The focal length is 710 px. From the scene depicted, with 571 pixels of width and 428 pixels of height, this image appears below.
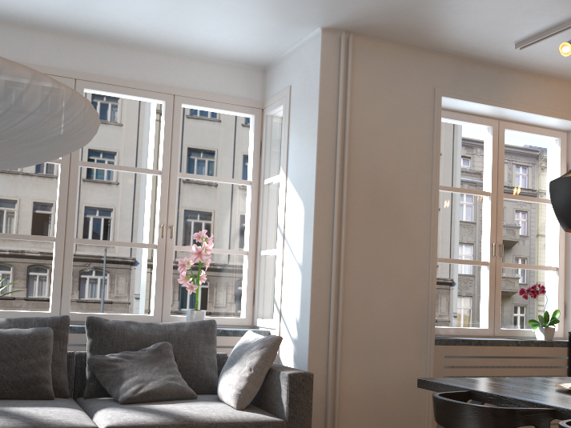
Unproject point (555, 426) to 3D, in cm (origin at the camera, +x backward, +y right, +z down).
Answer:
(-512, 198, 156)

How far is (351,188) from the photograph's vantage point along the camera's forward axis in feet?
15.1

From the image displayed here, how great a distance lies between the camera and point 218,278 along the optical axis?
54436 mm

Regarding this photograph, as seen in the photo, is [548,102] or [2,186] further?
[2,186]

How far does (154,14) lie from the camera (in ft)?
14.9

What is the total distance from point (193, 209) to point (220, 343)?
50.9m

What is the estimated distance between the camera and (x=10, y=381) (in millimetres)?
3721

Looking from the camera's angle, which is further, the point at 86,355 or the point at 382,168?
the point at 382,168

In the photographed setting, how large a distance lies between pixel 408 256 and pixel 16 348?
8.21ft

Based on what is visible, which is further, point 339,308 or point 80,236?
point 80,236

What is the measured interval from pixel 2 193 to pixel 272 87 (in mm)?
55594

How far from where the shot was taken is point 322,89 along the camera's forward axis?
15.1ft

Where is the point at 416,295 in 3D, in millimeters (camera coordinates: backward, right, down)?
(-4742, 885, 551)

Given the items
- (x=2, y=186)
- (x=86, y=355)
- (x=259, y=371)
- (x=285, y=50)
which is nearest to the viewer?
(x=259, y=371)

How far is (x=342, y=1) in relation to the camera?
4206 millimetres

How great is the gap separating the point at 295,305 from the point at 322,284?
0.88 ft

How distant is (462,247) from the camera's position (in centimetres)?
5777

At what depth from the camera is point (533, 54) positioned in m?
4.93

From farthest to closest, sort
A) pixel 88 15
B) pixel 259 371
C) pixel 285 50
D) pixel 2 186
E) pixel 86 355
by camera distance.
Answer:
pixel 2 186 > pixel 285 50 > pixel 88 15 > pixel 86 355 > pixel 259 371

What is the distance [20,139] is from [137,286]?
182ft

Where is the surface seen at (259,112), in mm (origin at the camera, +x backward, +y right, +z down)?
(-5434, -194, -771)

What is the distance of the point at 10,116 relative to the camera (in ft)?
6.70

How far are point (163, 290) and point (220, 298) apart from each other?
4969cm
